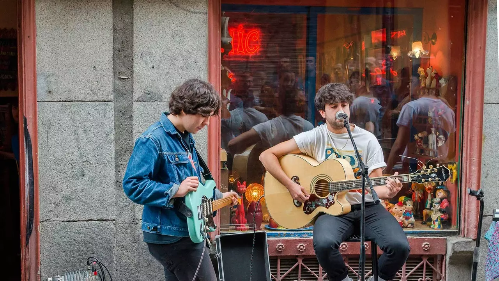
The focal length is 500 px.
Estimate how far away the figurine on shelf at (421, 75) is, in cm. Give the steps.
Endpoints: (420, 66), (424, 87)
Real span ~ 21.6 cm
Span in pixels = sqrt((424 - 420)**2 + (87 - 66)**2) = 21 px
Distance = focal length * real span / span in pixels = 500 * 21.6 / 21 = 514.3 cm
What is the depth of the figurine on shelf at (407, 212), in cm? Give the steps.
Endpoints: (405, 196), (410, 228)
Real span ~ 32.3 cm
Span in pixels = sqrt((410 - 405)**2 + (228 - 196)**2) = 32 px
Distance = focal length * real span / span in pixels = 500 * 32.3 / 32 = 504.7 cm
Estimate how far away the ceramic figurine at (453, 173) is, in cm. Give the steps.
Endpoints: (452, 162), (453, 184)
Real span ~ 21.3 cm
Span in pixels = sqrt((453 - 452)**2 + (184 - 162)**2) = 22 px
Distance = focal length * real span / span in pixels = 500 * 21.3 / 22 = 484.1 cm
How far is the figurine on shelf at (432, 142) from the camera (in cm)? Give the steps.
Endpoints: (432, 128), (432, 156)
Real span ~ 28.2 cm
Span in pixels = 156 - 128 = 28 px
Distance = focal length * real span / span in pixels = 500 * 28.2 / 28 = 503.6 cm
